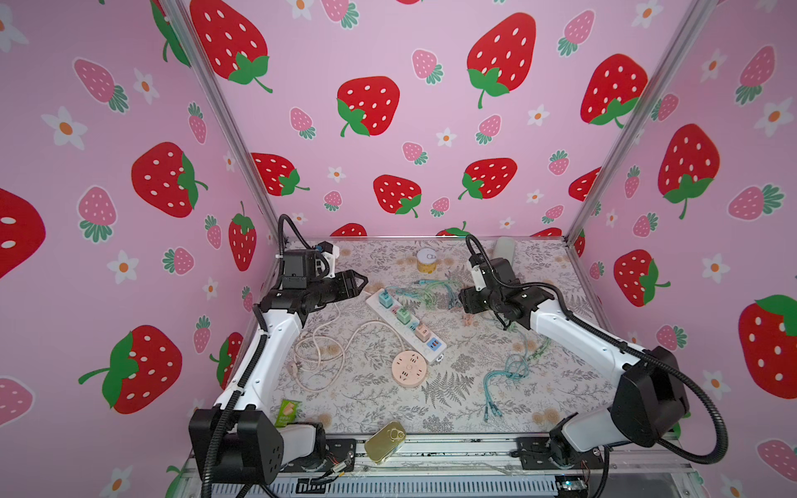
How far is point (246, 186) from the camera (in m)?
1.035
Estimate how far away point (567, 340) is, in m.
0.534
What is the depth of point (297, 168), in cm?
103.5
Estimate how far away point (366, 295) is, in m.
1.063
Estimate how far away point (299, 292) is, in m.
0.578
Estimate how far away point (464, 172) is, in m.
1.057
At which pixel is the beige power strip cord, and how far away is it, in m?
(340, 375), 0.889 m
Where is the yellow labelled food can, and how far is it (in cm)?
(426, 258), 110.5 cm
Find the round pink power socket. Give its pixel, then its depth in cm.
(409, 368), 87.3 cm
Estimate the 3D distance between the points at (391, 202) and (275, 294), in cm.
67.9
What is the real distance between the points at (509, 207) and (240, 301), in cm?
102.2
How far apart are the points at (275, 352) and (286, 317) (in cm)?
6.5
